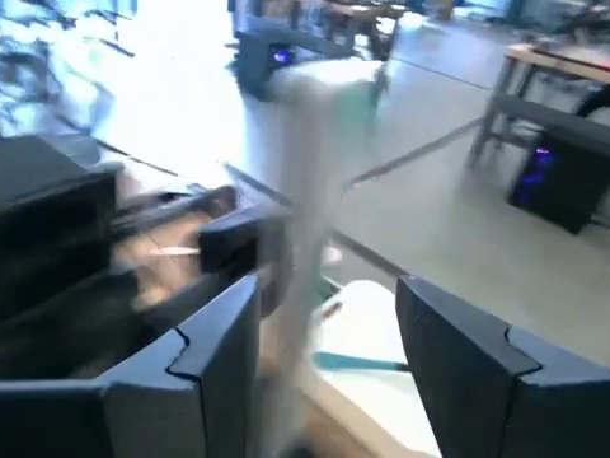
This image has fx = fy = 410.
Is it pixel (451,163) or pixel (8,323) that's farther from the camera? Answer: pixel (451,163)
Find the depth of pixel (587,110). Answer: 2.67 metres
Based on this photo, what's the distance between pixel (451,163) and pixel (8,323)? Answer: 3.15 metres
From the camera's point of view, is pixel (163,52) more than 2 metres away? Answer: yep
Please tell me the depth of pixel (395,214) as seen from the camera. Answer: 2.40 metres
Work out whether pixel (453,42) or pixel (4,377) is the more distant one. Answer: pixel (453,42)
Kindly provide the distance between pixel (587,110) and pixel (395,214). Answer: 1.49 metres
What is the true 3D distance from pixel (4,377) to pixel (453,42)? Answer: 5.68 metres
